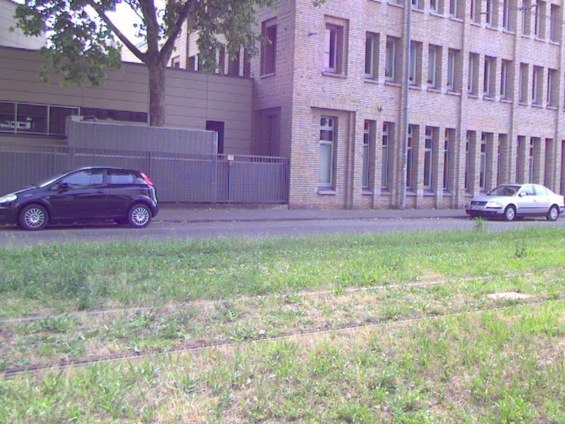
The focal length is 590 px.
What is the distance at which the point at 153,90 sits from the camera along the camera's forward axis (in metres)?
20.3

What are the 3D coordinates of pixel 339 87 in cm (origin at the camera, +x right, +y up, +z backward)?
(230, 483, -2351)

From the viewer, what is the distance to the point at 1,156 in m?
17.2

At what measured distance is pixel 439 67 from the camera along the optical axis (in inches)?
1050

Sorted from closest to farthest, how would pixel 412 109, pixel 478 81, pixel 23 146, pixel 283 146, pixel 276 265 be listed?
1. pixel 276 265
2. pixel 23 146
3. pixel 283 146
4. pixel 412 109
5. pixel 478 81

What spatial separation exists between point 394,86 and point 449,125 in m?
3.95

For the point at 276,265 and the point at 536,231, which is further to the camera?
the point at 536,231

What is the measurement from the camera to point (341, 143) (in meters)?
24.1

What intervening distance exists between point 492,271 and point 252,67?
1787 cm

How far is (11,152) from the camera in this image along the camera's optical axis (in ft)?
56.9

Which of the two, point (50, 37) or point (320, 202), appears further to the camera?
point (320, 202)

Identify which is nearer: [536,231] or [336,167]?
[536,231]

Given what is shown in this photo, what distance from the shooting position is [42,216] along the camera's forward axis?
538 inches

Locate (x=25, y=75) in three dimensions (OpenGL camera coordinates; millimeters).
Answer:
(-8939, 4576, -20138)

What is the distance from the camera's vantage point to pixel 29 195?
13453 mm

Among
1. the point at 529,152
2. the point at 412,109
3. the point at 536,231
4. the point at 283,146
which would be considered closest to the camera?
the point at 536,231

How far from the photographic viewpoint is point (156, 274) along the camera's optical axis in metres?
7.40

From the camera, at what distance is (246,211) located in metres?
19.2

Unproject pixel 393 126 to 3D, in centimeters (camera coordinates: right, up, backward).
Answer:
(478, 357, -2538)

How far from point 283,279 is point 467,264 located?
3.35 meters

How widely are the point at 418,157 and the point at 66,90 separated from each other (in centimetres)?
1500

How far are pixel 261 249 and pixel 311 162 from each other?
1354 cm

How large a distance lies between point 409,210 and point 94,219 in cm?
1236
